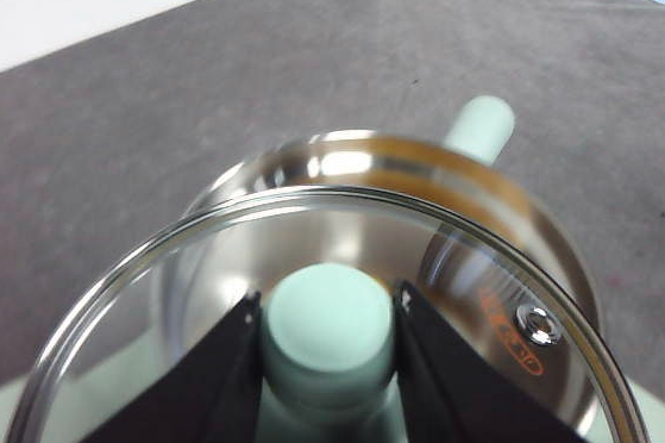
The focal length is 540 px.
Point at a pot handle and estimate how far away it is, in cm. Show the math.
Location: (480, 132)
Opposite edges: (458, 115), (506, 141)
Size in pixels = sqrt((506 - 458)^2 + (141 - 115)^2) = 55 px
Physical size: about 3.0 cm
Depth = focal length * physical size / size in pixels = 540 * 3.0 / 55 = 29.5 cm
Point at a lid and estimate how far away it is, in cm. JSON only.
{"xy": [160, 299], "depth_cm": 16.1}
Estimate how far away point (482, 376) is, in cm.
8.2
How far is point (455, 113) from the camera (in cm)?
49.7
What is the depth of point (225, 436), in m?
0.09
